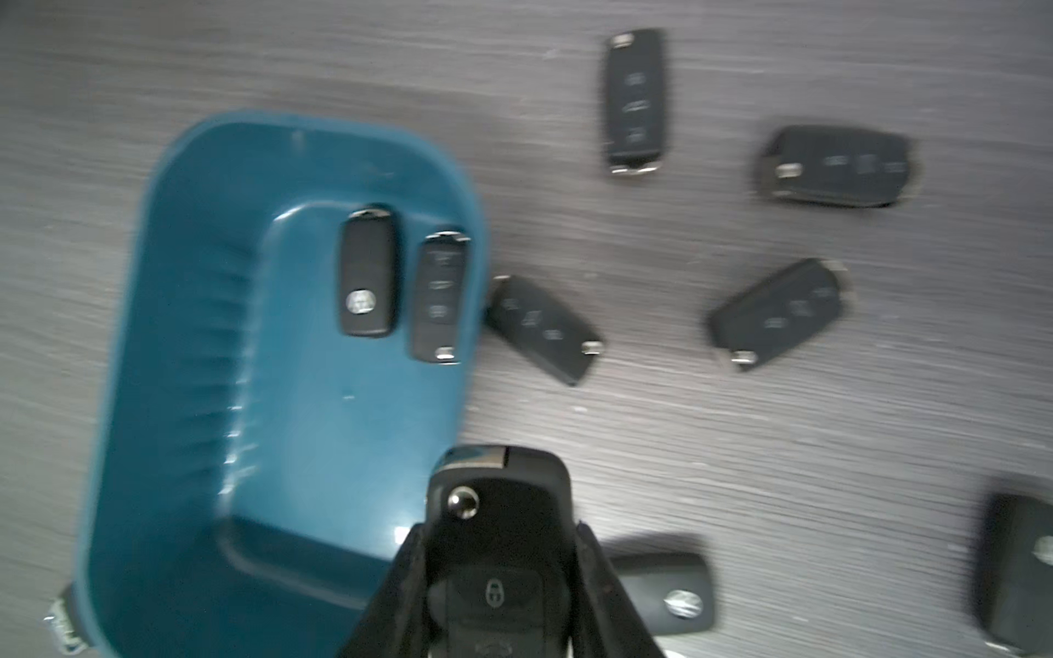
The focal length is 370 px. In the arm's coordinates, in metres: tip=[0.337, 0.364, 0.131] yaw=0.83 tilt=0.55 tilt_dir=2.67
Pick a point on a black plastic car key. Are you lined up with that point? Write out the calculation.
Black plastic car key: pixel (498, 494)
Spot straight below the gripper: (515, 541)
Gap right in the image ≈ -0.001 m
Gap up in the image ≈ 0.017 m
Image right, in the arm's axes = (cos(yaw), sin(yaw)) = (cos(0.83), sin(0.83)) = (0.675, 0.738)
Image up, in the arm's axes = (-sin(yaw), cos(yaw)) = (-0.738, 0.675)
Move = gap right * image right + gap up * image up = -0.001 * (0.675, 0.738) + 0.017 * (-0.738, 0.675) = (-0.013, 0.011) m
Goal = tip + move = (0.337, 0.364) + (-0.013, 0.011) = (0.324, 0.375) m
Length of the move = sqrt((-0.013)^2 + 0.011^2) = 0.017 m
Lined up (within 0.02 m)? 0.017 < 0.02, so yes
